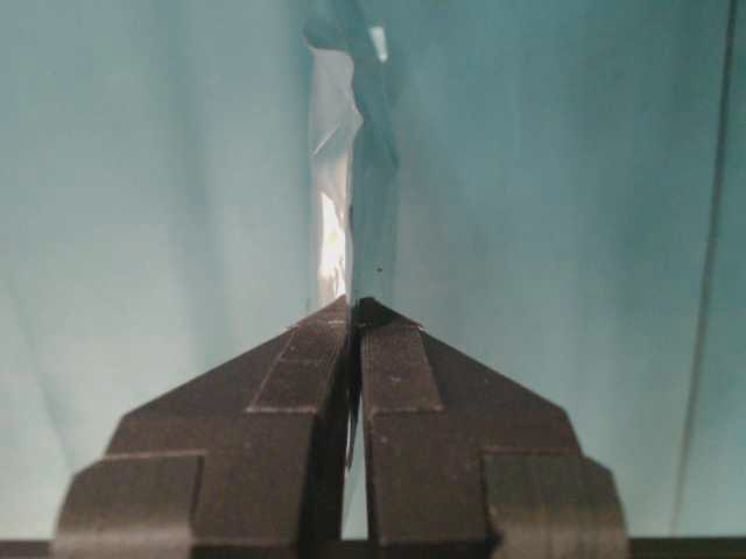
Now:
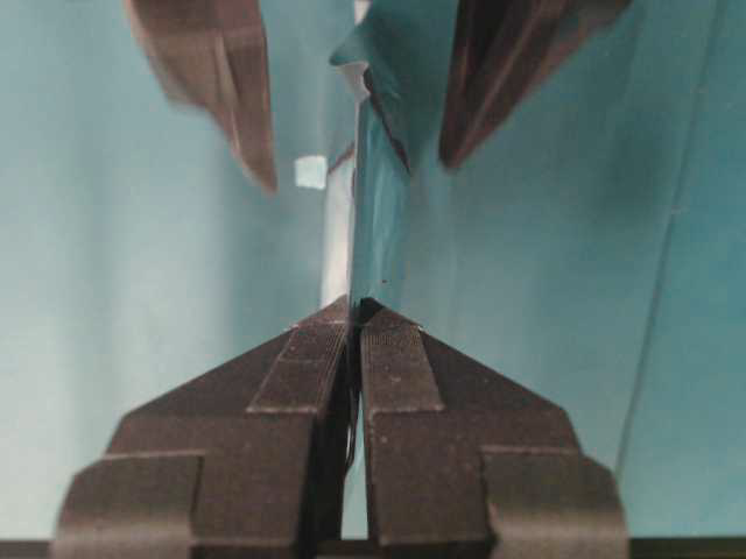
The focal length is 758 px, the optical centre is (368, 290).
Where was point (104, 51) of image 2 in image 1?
out of view
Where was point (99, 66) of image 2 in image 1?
out of view
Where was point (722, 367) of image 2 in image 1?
out of view
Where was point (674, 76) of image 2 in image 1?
out of view
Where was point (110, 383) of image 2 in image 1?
[213, 270]
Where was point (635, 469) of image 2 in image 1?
[719, 320]
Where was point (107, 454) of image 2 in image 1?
on the gripper
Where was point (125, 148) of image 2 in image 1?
[204, 45]
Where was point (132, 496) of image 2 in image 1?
on the gripper
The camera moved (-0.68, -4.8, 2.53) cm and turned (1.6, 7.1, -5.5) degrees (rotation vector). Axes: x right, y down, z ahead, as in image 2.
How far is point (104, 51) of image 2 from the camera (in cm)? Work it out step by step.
Same point in image 1: out of view, so can't triangulate
Depth: about 26.4 cm
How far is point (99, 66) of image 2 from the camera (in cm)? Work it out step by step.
Same point in image 1: out of view, so can't triangulate
Depth: about 26.6 cm
